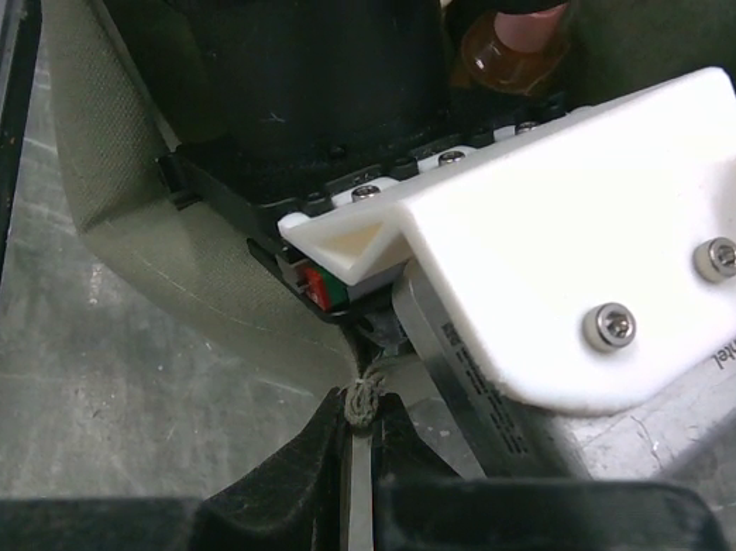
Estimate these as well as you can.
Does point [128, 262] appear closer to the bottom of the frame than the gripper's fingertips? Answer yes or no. No
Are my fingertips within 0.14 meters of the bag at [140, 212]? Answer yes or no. Yes
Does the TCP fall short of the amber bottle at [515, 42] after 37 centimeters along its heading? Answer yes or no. No
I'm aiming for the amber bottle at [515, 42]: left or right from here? Right
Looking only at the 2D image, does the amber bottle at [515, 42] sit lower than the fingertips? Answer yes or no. No
